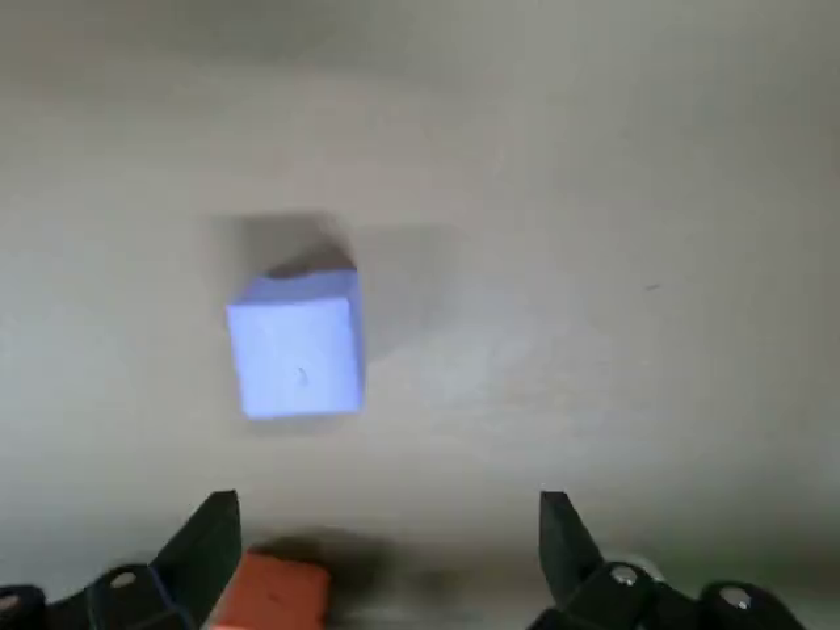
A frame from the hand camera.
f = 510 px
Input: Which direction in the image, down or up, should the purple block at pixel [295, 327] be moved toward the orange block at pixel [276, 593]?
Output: down
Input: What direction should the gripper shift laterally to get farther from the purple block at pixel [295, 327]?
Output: right
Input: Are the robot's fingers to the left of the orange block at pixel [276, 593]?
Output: no
